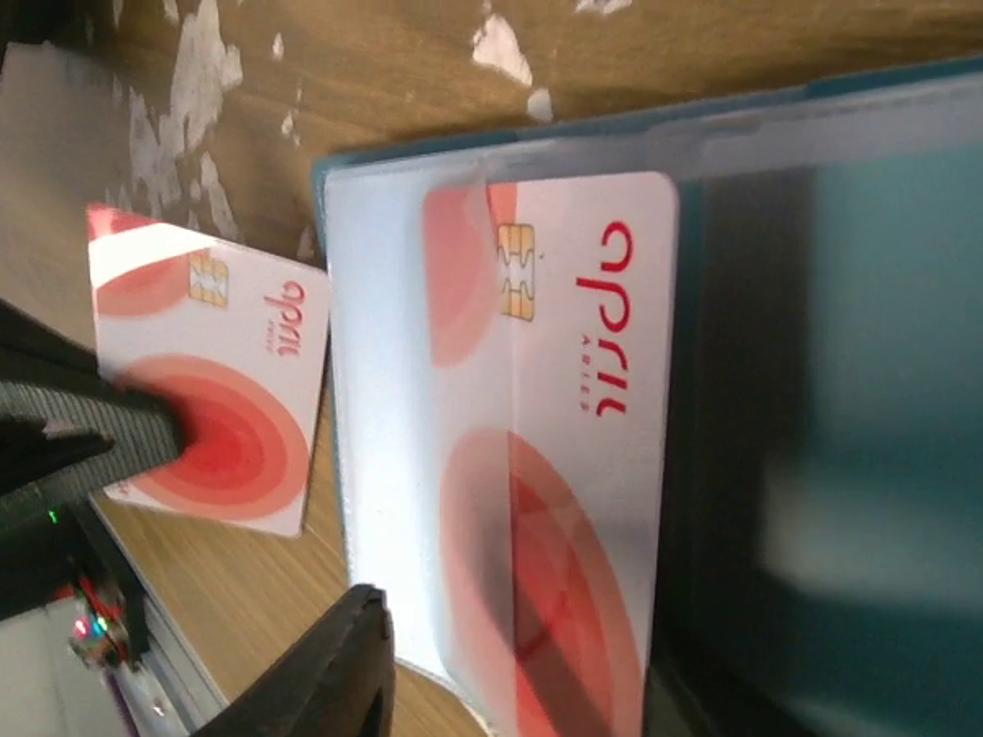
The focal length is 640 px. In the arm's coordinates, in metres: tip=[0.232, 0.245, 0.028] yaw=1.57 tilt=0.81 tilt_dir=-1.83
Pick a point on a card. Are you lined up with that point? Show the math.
Card: at (214, 324)
Where the gripper would land if it went straight down: (500, 616)
Offset right in the image ≈ -0.090 m
Offset up in the image ≈ 0.034 m
Image right, in the arm's axes = (cos(yaw), sin(yaw)) = (cos(1.57), sin(1.57)) = (0.001, 1.000)
Image up, in the arm's axes = (-sin(yaw), cos(yaw)) = (-1.000, 0.001)
Move = offset right * image right + offset up * image up = -0.090 * (0.001, 1.000) + 0.034 * (-1.000, 0.001) = (-0.034, -0.090) m
Goal = tip + move = (0.232, 0.245) + (-0.034, -0.090) = (0.198, 0.155) m
Distance to move = sqrt((-0.034)^2 + (-0.090)^2) = 0.096 m
Lined up (within 0.02 m)? 0.096 >= 0.02, so no
